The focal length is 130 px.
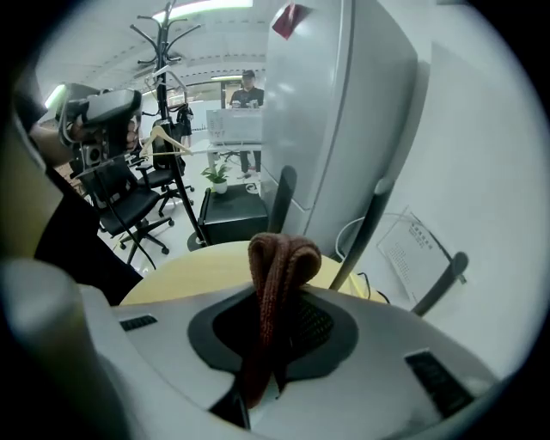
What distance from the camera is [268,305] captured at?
0.080 metres

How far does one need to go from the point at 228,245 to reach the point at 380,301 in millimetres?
351

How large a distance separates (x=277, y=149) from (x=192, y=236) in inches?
43.16

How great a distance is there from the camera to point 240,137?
2.727 ft

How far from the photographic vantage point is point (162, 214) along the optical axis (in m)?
1.250

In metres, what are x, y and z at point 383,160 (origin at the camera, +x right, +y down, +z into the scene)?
(0.522, -0.276, 0.490)

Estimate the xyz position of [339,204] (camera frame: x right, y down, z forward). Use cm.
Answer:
(28.7, -5.6, 55.4)

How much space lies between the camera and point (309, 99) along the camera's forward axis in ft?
0.945

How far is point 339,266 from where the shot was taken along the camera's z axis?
0.861 ft

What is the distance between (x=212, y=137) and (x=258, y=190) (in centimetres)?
50.8

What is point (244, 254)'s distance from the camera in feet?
0.875

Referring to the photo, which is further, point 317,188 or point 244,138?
point 244,138

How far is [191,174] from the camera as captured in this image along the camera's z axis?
2096mm

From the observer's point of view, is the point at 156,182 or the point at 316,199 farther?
the point at 156,182

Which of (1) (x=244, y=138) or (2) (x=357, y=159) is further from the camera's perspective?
(1) (x=244, y=138)

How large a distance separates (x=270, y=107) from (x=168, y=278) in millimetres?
752

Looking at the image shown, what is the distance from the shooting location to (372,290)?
0.708ft

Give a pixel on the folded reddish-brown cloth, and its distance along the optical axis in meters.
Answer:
(279, 259), 0.079 meters
